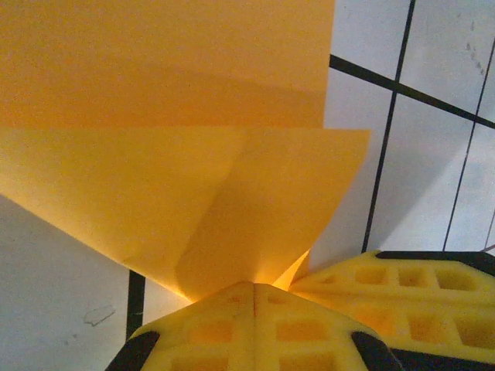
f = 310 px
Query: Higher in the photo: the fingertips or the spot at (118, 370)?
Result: the fingertips
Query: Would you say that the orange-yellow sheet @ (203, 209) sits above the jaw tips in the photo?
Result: yes
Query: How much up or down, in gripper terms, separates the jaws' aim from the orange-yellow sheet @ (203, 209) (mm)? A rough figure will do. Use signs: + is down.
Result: -34
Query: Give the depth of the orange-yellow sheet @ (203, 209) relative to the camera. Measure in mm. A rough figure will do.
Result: 74
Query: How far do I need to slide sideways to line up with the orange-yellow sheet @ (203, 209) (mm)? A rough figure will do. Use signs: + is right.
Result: -12
